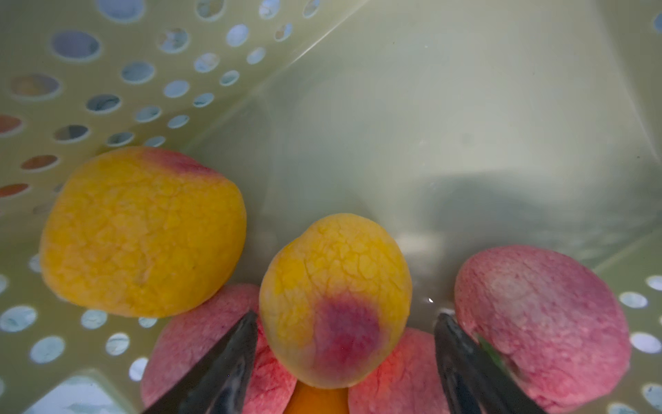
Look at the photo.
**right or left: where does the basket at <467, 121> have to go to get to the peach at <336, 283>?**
left

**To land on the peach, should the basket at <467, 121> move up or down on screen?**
down

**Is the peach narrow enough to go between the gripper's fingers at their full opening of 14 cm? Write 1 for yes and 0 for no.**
1

